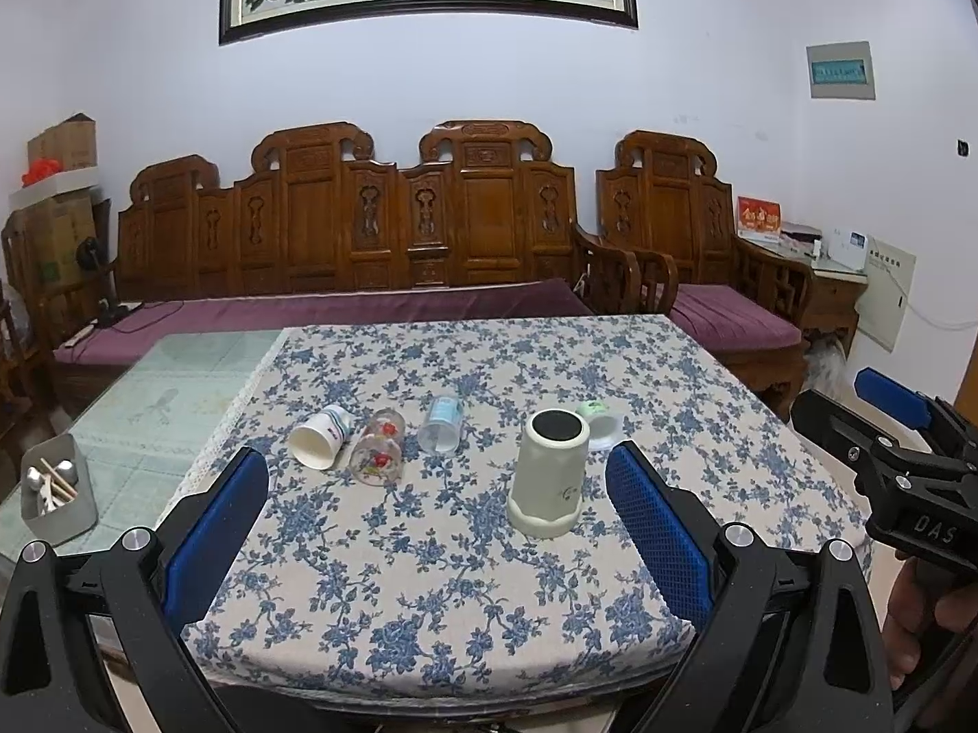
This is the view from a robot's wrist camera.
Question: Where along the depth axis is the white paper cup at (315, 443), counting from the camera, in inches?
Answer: Roughly 21.7 inches from the viewpoint.

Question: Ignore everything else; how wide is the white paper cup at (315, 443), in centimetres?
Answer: Close to 6.4 centimetres.

